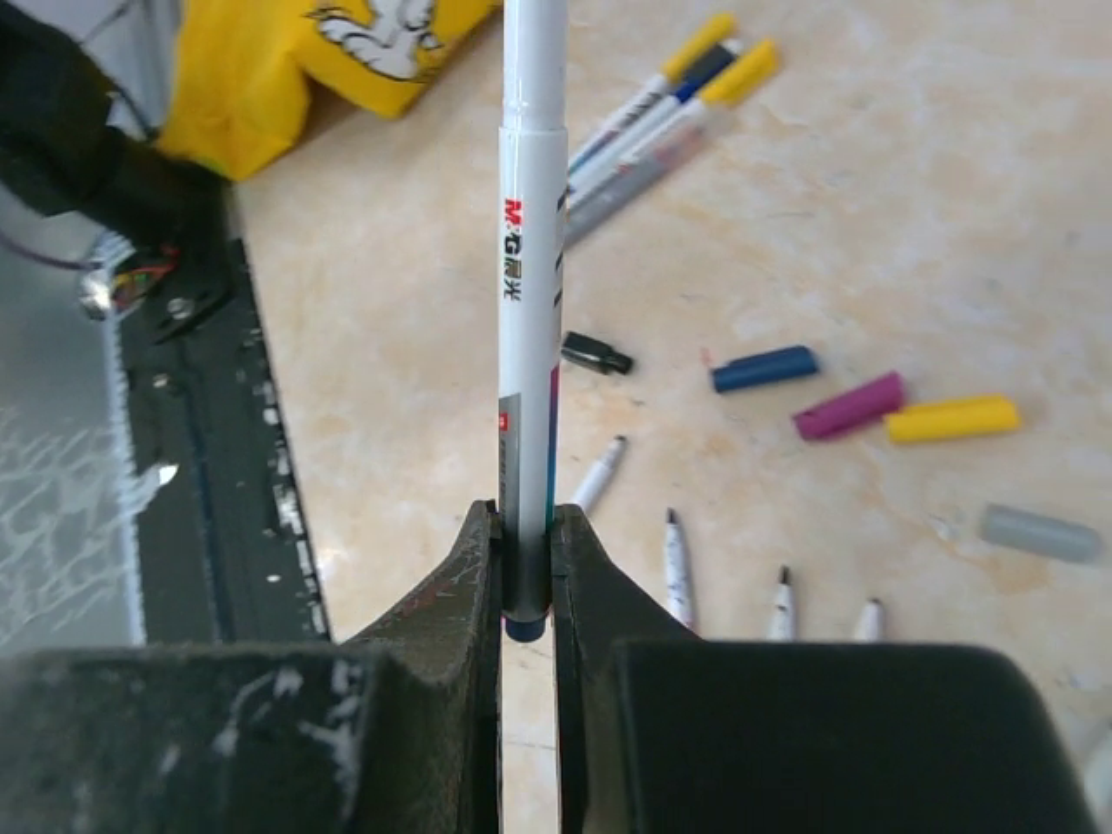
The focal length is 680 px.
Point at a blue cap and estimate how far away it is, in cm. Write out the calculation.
Location: (786, 364)
Opposite edges: (711, 379), (813, 358)
Apparent size = sqrt((813 - 711)**2 + (379 - 358)**2) = 104 px
True size ~ 4.1 cm
Depth = focal length * true size / apparent size = 680 * 4.1 / 104 = 26.8 cm
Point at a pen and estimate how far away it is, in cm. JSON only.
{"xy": [534, 52], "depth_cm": 8.6}
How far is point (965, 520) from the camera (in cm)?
23.9
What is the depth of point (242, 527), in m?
0.378
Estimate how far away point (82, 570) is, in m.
0.417
